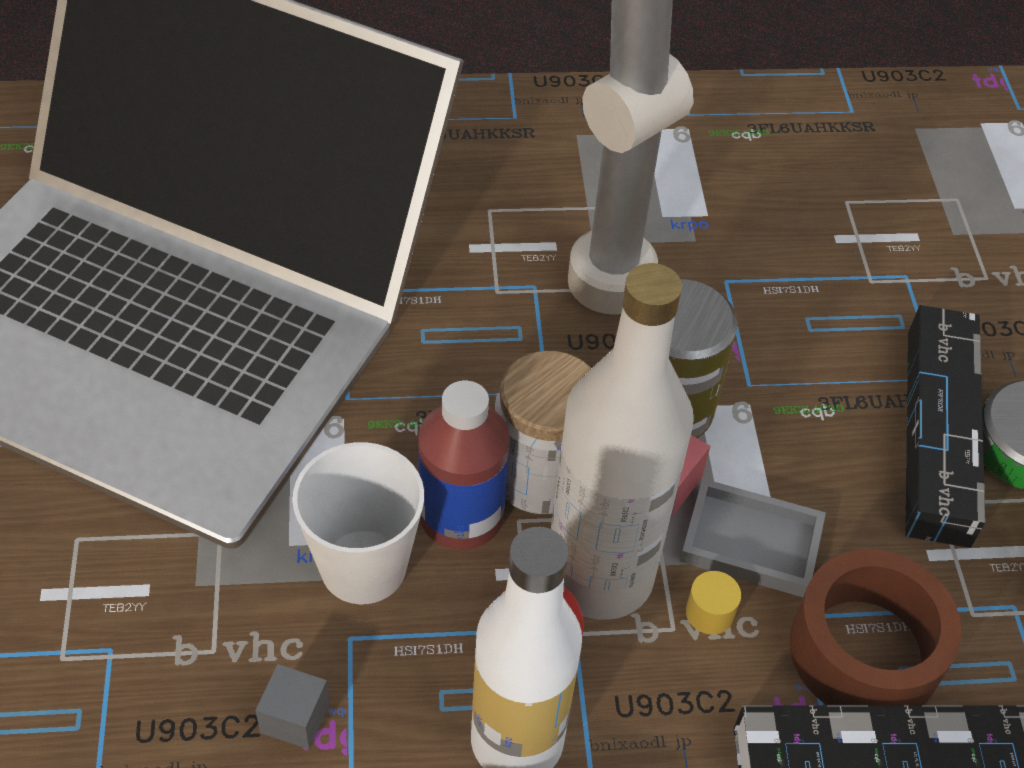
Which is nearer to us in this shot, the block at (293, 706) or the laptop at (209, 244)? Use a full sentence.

Out of the block at (293, 706) and the laptop at (209, 244), closest to the camera is the block.

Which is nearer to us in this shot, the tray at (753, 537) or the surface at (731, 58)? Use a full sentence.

Out of the tray at (753, 537) and the surface at (731, 58), closest to the camera is the tray at (753, 537).

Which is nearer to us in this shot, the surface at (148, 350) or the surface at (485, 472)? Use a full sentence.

Out of the surface at (148, 350) and the surface at (485, 472), closest to the camera is the surface at (485, 472).

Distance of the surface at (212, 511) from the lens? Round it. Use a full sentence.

From where the picture was taken, the surface at (212, 511) is about 1.00 m away.

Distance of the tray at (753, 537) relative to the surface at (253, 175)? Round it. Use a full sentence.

Measured in 3D, the distance from the surface at (253, 175) to the tray at (753, 537) is 0.47 m.

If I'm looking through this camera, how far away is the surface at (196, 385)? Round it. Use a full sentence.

From the lens, the surface at (196, 385) is about 1.07 m away.

